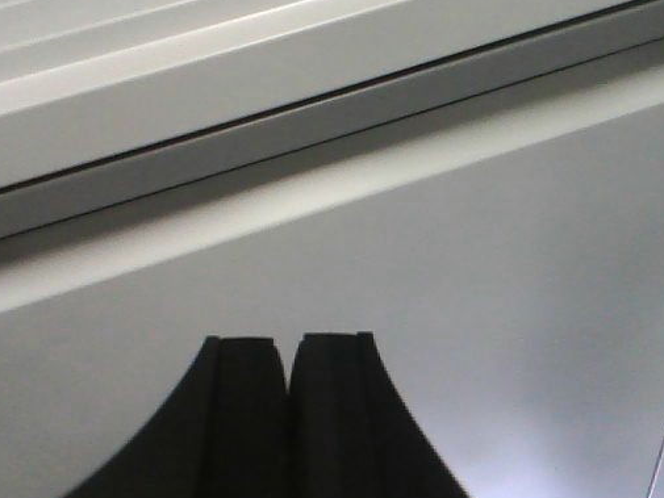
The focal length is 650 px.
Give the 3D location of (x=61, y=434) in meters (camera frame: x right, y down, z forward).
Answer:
(-0.113, 0.077, 0.269)

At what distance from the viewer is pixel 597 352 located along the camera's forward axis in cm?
36.3

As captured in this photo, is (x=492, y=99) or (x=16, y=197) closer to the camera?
(x=16, y=197)

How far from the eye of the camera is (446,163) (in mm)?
255

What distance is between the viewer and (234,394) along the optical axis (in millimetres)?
95

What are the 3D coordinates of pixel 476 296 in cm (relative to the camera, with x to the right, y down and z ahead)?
(6.6, 2.1, 30.3)

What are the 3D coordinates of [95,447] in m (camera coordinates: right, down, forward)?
(-0.102, 0.086, 0.280)

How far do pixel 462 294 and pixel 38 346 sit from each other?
0.588ft

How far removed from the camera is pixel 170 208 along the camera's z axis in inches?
9.36

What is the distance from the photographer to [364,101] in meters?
0.224

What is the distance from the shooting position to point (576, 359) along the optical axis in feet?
1.182

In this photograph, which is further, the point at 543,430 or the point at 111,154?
the point at 543,430

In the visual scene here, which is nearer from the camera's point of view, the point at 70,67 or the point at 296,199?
the point at 70,67

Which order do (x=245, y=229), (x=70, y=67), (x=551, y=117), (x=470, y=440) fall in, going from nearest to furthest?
(x=70, y=67) < (x=245, y=229) < (x=551, y=117) < (x=470, y=440)

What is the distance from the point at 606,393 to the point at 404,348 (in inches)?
6.03

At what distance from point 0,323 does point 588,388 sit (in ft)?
1.010

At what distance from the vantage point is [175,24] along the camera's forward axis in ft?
0.677

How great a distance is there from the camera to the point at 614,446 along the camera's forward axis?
43.3 cm

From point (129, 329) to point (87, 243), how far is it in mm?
39

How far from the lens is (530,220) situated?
28.5 cm

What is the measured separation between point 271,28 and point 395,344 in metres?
0.161

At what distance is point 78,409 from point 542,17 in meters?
0.231

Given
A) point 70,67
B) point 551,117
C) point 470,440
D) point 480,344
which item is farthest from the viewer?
point 470,440
